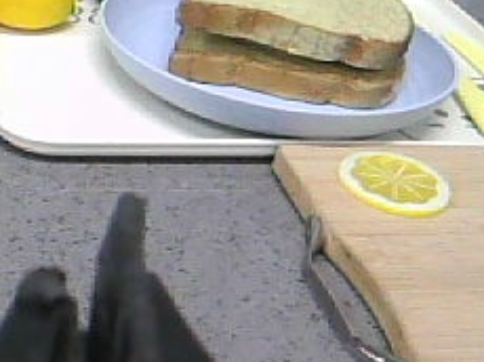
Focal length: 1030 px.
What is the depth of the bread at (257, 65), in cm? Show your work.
Actual size ≈ 13.4 cm
Edge pixels: (172, 52), (397, 88)
Size in the image = √((397 - 172)² + (88 - 52)²) = 228 px
Depth = focal length × actual size / size in the image = 1030 × 13.4 / 228 = 60.5 cm
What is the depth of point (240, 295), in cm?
46.3
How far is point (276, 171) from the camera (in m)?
0.562
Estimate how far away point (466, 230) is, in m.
0.506
